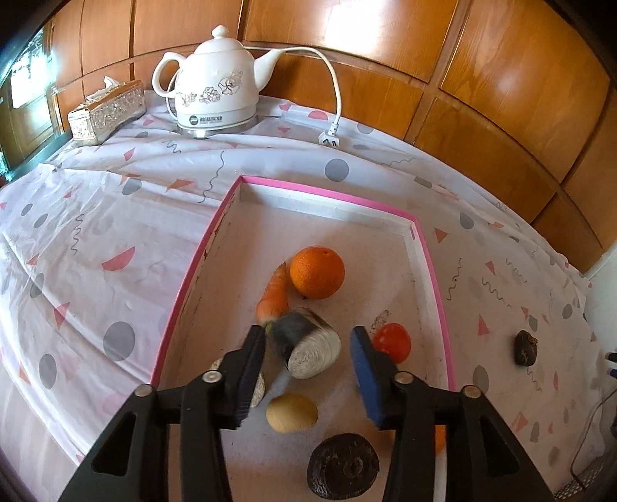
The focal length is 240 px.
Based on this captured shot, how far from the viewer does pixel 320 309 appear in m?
0.178

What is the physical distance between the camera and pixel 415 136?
37.6 cm

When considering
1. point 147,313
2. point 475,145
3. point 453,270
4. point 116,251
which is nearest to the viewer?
point 147,313

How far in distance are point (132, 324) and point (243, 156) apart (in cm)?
22.9

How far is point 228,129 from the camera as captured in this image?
0.328 metres

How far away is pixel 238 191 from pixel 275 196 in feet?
0.120

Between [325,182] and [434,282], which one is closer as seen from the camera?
[434,282]

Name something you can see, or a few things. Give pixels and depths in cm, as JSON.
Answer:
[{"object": "pink-rimmed tray", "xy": [429, 271], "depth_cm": 19.1}, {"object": "patterned cloth", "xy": [115, 200], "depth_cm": 20.9}, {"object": "blurred striped cylinder", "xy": [308, 347], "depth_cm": 11.1}]

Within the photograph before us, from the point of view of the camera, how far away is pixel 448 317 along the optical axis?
20.4 centimetres

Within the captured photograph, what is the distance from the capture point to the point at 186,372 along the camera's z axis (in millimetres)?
130

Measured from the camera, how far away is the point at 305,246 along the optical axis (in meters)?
0.210

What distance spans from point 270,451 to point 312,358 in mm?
71

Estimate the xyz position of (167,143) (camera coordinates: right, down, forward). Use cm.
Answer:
(-21.1, -19.1, 27.6)

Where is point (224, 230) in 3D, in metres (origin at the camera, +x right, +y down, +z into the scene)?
(-0.072, -0.034, 0.196)

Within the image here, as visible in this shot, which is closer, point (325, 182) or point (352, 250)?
point (352, 250)

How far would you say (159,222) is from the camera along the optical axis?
202 mm

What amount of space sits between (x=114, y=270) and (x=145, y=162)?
0.185 meters

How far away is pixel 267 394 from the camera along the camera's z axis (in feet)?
0.440
